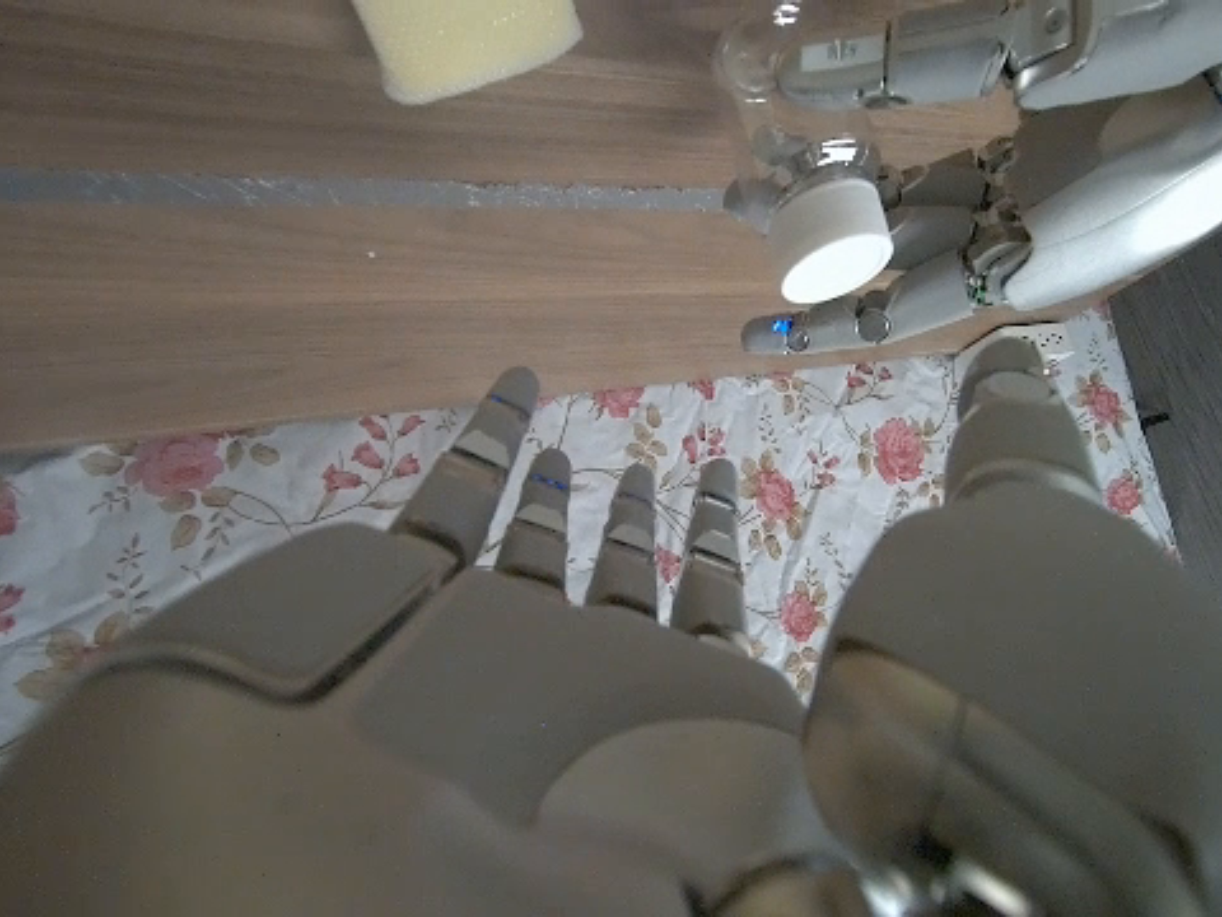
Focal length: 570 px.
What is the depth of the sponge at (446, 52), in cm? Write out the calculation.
Actual size ~ 6.6 cm
Edge pixels: (378, 52), (563, 52)
Apparent size = 563 - 378 = 185 px
Depth = focal length * actual size / apparent size = 570 * 6.6 / 185 = 20.3 cm
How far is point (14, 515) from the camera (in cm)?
40.8
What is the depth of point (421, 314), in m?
0.388
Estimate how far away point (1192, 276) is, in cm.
153.4
